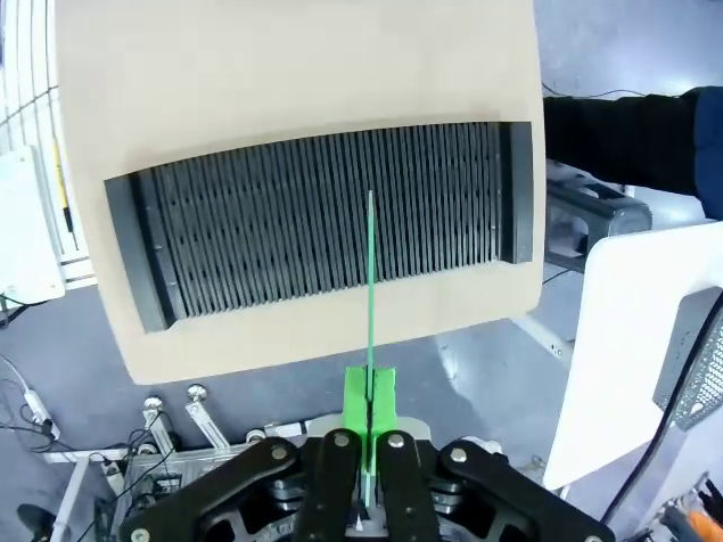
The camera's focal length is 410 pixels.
(1) the depth at pixel [82, 394]?
Solution: approx. 1.37 metres
(2) Now find how far pixel [93, 484] is from pixel [610, 443].
Solution: approx. 2.18 metres
(3) distance from camera to pixel [72, 499]?
Solution: approx. 1.25 metres
(4) Farther one, pixel [553, 379] or pixel [276, 27]?
Solution: pixel [553, 379]
(5) Between pixel [610, 443] and pixel [356, 411], which is further from where the shot was taken?
Solution: pixel [610, 443]
